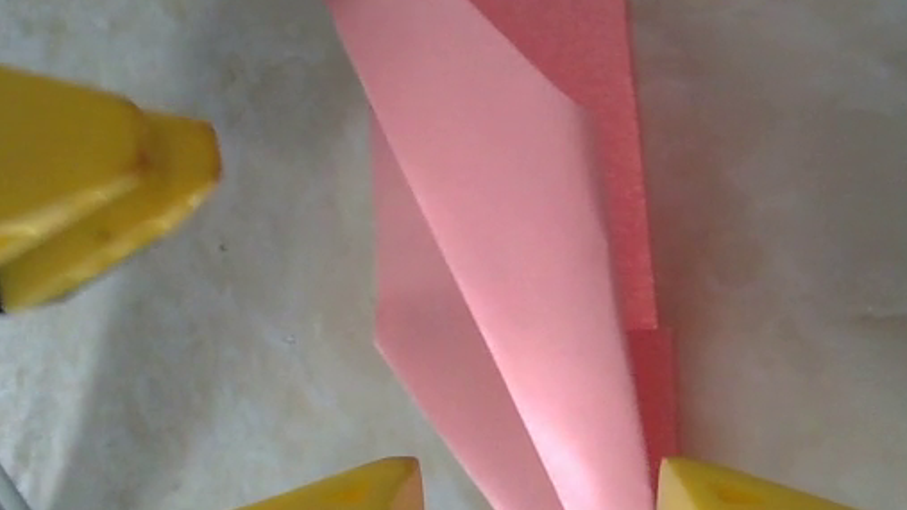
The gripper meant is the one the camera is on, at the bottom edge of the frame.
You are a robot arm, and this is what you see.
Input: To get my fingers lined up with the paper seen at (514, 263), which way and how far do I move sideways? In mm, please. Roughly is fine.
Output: Left 5 millimetres.
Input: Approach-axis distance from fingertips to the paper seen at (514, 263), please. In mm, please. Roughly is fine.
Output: Approximately 64 millimetres.
